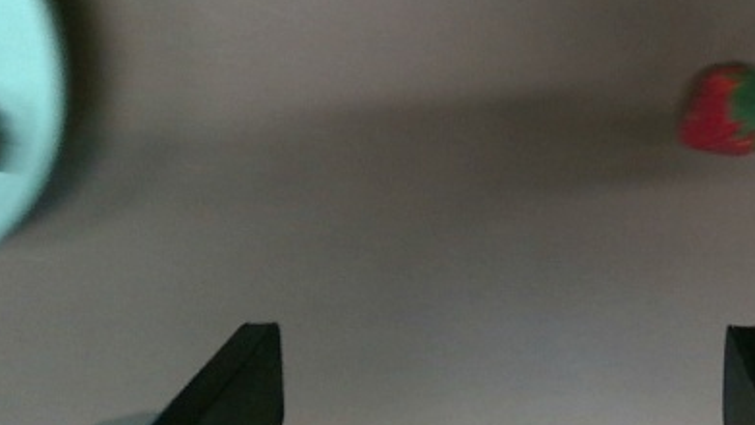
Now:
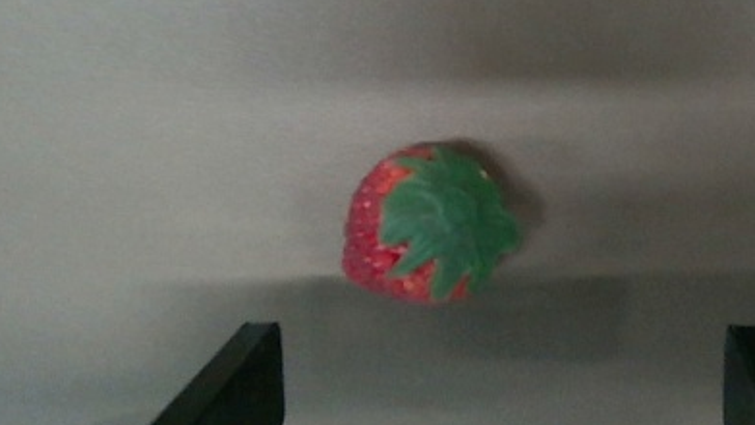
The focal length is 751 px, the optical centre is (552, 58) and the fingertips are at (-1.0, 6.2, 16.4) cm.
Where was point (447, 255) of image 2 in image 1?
out of view
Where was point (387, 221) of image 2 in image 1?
[734, 109]
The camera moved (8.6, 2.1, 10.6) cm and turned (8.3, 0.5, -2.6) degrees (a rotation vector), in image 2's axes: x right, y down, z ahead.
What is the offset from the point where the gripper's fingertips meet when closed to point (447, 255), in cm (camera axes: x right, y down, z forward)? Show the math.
Same point in image 1: out of view, so can't triangulate
Depth by eye ~ 14.4 cm
Right of the camera = (x - centre x) * depth / focal length = (447 - 552) * 14.4 / 751 = -2.0 cm
Down from the camera = (y - centre y) * depth / focal length = (255 - 58) * 14.4 / 751 = 3.8 cm
From the fingertips = (right, down, depth) - fingertips = (-2.0, 3.8, 14.4) - (-1.0, 6.2, 16.4) = (-1.0, -2.4, -2.0) cm
Would closing now pinch that exact spot? no
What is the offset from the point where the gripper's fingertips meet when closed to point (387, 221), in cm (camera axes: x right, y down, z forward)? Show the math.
Same point in image 1: (734, 109)
Lens distortion: small
Without the rotation = (734, 109) rotated by (-8.3, -0.5, 2.6) degrees = (726, 228)
Parallax in x = 726 - 387 = 339 px
Pixels from centre = 726 - 552 = 174 px
Depth = (focal length * move right - pixels from centre * move ahead) / parallax = (751 * 8.6 - 174 * 10.6) / 339 = (6458.6 - 1844.4) / 339 = 4614.2 / 339 = 13.6 cm
Right of the camera = (x - centre x) * depth / focal length = (387 - 552) * 13.6 / 751 = -3.0 cm
Down from the camera = (y - centre y) * depth / focal length = (221 - 58) * 13.6 / 751 = 3.0 cm
From the fingertips = (right, down, depth) - fingertips = (-3.0, 3.0, 13.6) - (-1.0, 6.2, 16.4) = (-2.0, -3.2, -2.8) cm
Would closing now pinch that exact spot? no
